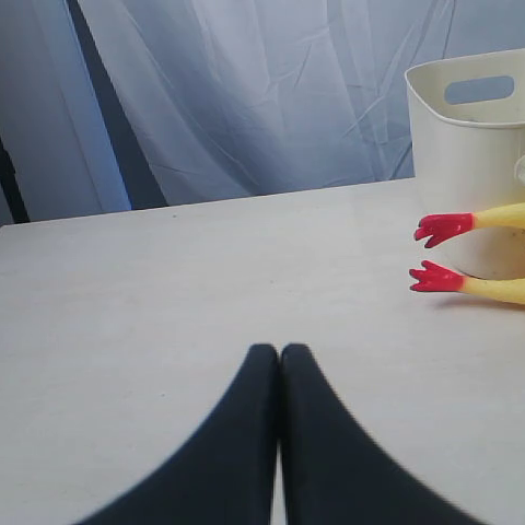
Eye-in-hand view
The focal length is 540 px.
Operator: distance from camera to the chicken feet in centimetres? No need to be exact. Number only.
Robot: 41
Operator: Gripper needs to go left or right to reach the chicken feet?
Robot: right
